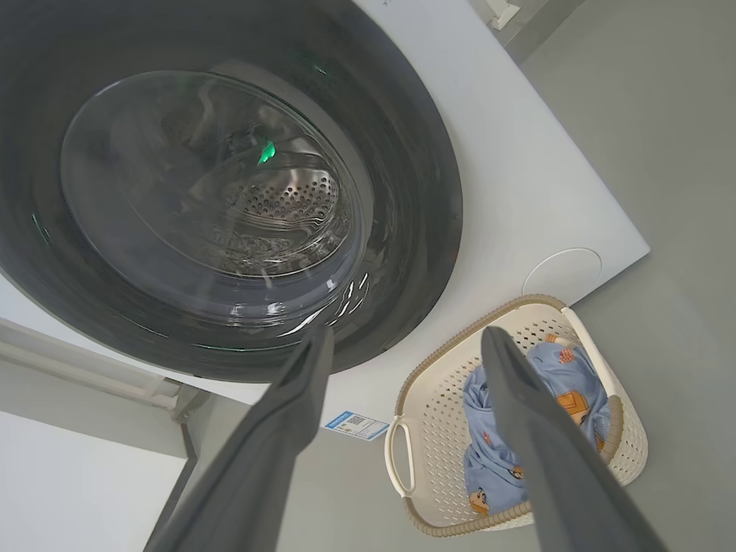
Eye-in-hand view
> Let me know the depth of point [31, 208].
about 14.7 in
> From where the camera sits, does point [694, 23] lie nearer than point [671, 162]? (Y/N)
N
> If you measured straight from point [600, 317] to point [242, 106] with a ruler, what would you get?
about 20.4 in
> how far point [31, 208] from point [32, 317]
about 7.5 in
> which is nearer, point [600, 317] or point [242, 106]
point [242, 106]
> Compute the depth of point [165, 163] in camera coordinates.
about 15.9 in
